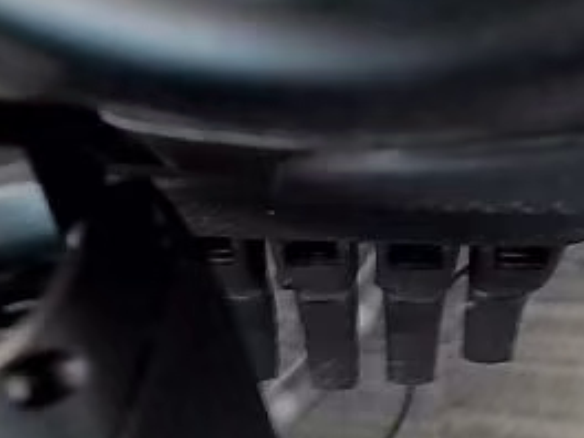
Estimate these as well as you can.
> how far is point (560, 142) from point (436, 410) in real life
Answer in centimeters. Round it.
Roughly 65cm
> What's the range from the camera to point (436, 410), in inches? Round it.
Roughly 26in
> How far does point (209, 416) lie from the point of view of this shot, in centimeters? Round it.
Roughly 6cm
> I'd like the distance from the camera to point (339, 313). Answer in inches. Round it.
Roughly 6in
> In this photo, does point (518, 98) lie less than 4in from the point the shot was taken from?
Yep
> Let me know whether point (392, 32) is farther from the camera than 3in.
Nope
